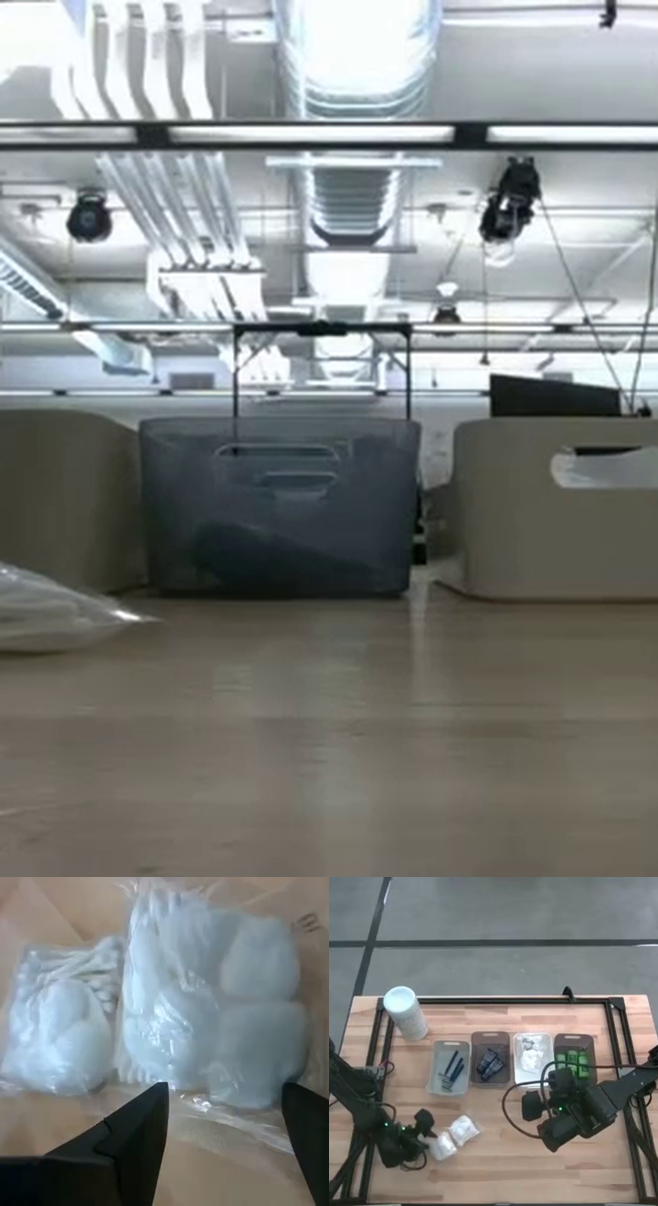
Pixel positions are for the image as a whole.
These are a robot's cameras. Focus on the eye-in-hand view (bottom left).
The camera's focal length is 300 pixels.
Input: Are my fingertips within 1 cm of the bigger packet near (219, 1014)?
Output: no
